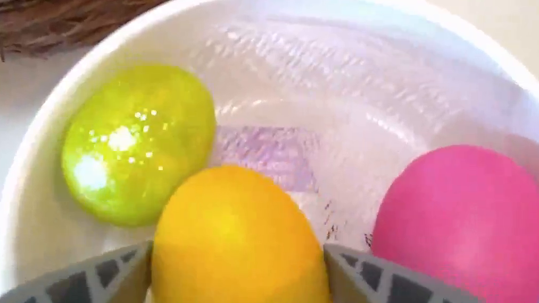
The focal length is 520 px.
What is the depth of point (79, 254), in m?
0.133
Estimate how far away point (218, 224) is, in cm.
10.8
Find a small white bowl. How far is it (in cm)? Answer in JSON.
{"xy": [38, 179], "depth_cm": 12.2}
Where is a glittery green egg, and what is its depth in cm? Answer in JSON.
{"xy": [138, 153], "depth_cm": 12.2}
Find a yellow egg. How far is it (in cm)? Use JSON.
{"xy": [242, 282], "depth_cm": 10.5}
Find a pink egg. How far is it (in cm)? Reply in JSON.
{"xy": [461, 234], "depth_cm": 10.9}
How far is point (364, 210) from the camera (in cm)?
15.2
